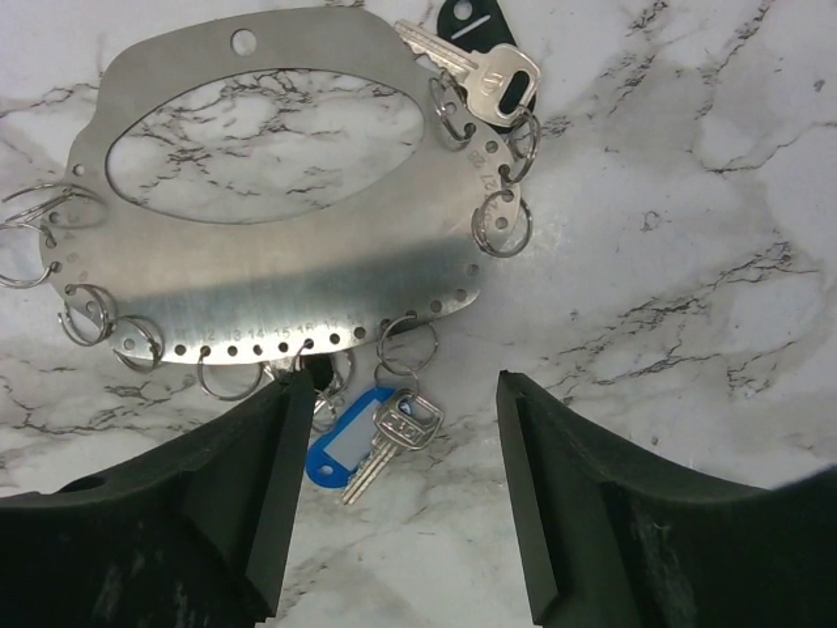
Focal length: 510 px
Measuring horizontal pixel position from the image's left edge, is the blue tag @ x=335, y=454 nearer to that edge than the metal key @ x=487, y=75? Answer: Yes
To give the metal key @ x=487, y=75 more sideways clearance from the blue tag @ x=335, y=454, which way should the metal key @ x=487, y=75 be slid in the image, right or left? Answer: Right
